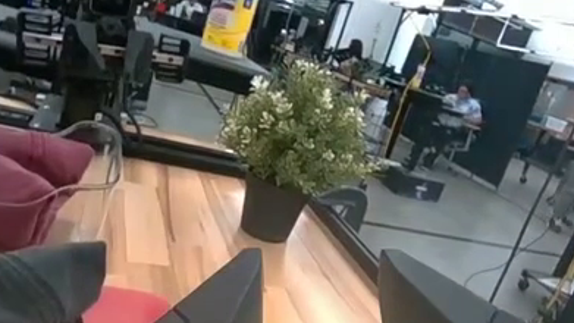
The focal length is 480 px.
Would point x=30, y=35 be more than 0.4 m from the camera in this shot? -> Yes.
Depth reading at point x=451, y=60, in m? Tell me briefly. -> Maybe 4.717 m.
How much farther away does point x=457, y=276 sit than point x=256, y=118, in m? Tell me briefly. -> 2.462 m behind.
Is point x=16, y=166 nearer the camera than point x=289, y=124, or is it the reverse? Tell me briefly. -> Point x=16, y=166, it seems.
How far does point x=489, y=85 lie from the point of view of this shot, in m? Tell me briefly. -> Roughly 4.560 m from the viewpoint.
